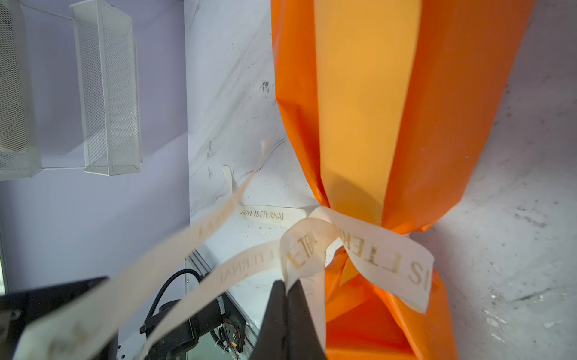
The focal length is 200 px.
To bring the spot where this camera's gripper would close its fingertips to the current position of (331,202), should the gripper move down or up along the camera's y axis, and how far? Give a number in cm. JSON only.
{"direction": "up", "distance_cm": 3.2}

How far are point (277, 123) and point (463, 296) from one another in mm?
253

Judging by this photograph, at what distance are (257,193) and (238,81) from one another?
196mm

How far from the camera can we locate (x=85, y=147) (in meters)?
0.497

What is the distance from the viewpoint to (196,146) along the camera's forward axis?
1.855 ft

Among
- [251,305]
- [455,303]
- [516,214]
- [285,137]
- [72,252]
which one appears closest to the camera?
[516,214]

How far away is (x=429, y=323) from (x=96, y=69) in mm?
708

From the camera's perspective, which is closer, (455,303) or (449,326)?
(449,326)

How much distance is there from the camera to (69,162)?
0.493m

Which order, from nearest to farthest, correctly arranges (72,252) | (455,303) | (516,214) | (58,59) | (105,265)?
1. (516,214)
2. (455,303)
3. (58,59)
4. (72,252)
5. (105,265)

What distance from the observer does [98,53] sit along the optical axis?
46.9 centimetres

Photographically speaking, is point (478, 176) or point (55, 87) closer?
point (478, 176)

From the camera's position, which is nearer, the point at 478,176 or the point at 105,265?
the point at 478,176

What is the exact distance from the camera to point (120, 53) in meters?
0.430

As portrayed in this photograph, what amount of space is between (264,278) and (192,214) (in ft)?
1.271

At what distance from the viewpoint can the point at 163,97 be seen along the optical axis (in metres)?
0.607

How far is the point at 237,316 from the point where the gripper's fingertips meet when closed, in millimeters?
410

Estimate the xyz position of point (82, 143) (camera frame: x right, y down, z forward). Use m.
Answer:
(-0.501, -0.071, 0.502)

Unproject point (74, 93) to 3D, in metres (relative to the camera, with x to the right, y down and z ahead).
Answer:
(-0.499, -0.181, 0.480)

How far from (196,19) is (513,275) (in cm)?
67.3

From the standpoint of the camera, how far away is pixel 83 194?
0.521 m

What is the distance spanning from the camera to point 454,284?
0.150 meters

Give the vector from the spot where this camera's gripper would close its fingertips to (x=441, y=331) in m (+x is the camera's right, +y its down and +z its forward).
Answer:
(0.097, 0.040, 0.030)

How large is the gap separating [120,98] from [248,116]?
0.309m

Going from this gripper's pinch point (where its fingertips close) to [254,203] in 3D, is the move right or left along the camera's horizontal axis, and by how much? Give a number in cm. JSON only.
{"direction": "left", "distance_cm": 5.1}

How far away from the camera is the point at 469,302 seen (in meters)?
0.144

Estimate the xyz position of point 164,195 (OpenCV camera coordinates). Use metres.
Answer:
(-0.382, 0.064, 0.647)
